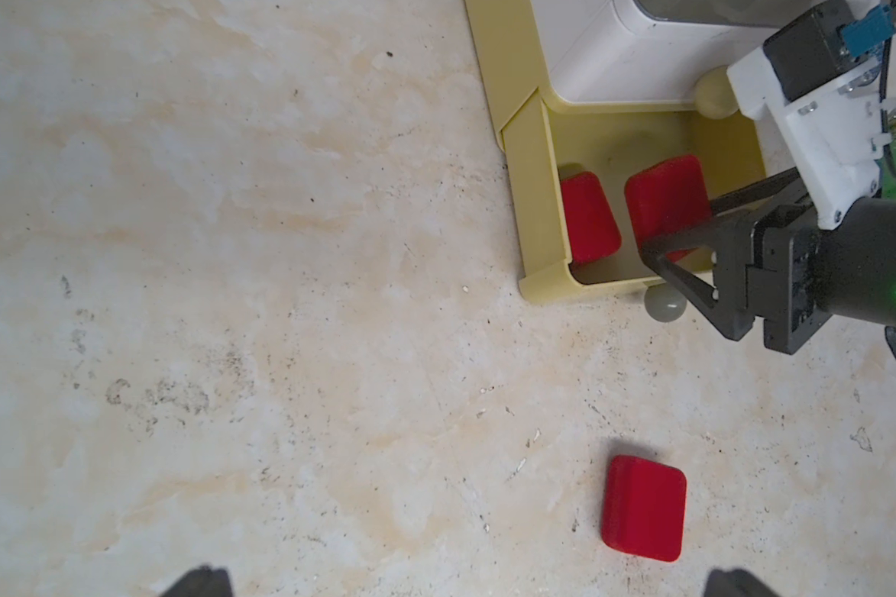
(1) Does the red box at pixel (645, 487) have a width larger than 20mm? Write 1 for yes and 0 for no.
Solution: 1
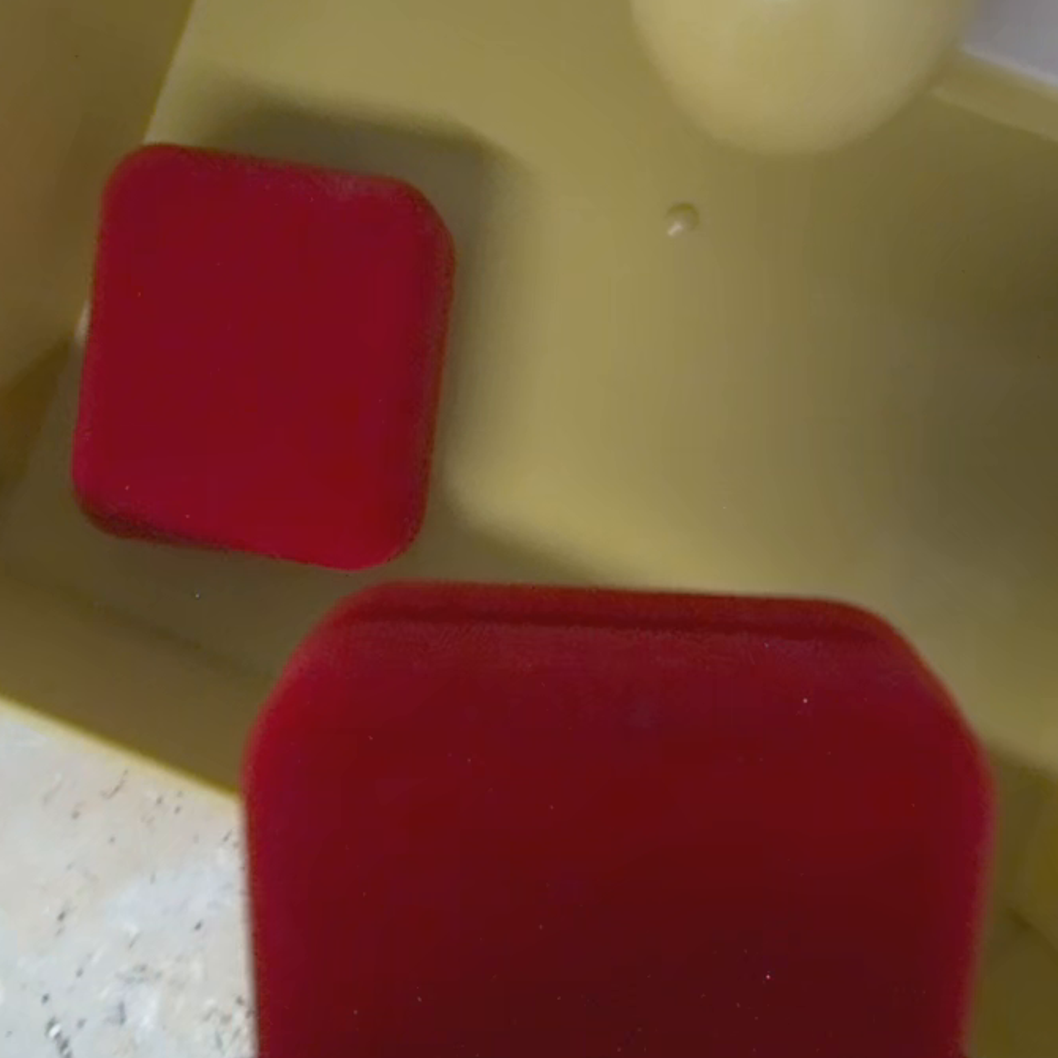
(2) Does the red rounded-square box at pixel (258, 401) have a width larger than 26mm? Write 1 for yes and 0 for no.
Solution: 1
